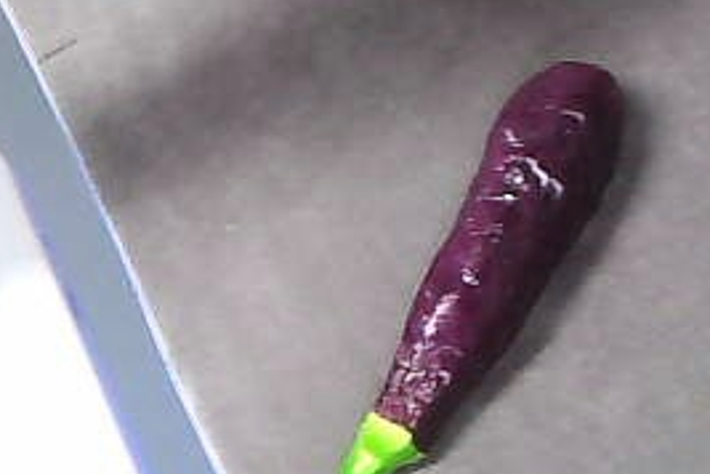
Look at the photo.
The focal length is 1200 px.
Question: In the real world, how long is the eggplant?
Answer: 0.153 meters or so.

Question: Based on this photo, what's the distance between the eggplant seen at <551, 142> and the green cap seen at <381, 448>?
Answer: I'd say 0.118 meters.

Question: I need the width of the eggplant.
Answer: It's about 0.037 meters across.

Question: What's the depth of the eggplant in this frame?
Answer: Roughly 0.405 meters.

